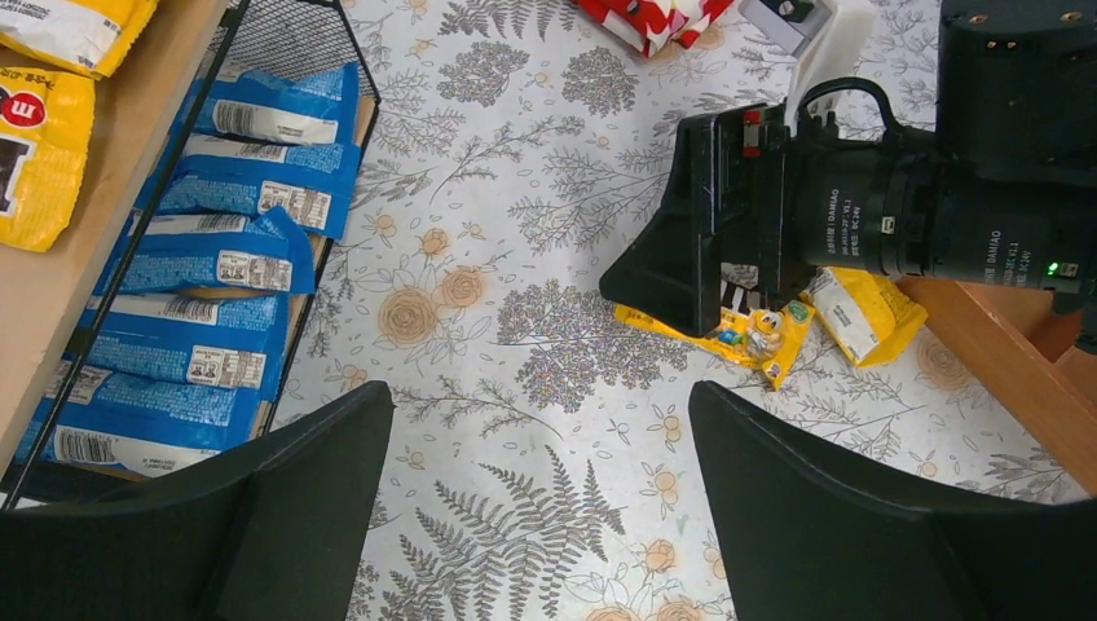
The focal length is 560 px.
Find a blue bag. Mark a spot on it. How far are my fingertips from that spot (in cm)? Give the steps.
Where the fingertips would meet: at (542, 386), depth ≈ 14.9 cm
Blue bag: at (172, 337), depth ≈ 33.1 cm
Forward = object depth - fingertip depth = 33.1 - 14.9 = 18.2 cm
Right of the fingertips ≈ -22.5 cm
Down from the fingertips ≈ -0.6 cm
Straight-line distance = √(forward² + right² + down²) = √(18.2² + (-22.5)² + (-0.6)²) = 28.9 cm
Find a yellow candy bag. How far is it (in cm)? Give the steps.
Pixel: (47, 97)
Edge pixels: (47, 71), (47, 249)
Span in the image = 249 - 71 = 178 px
Actual span ≈ 6.4 cm
Distance from the camera = focal length · actual span / span in the image = 560 · 6.4 / 178 = 20.1 cm
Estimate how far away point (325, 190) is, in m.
0.356
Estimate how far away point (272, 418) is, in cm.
34.8
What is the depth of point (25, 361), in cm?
19.2
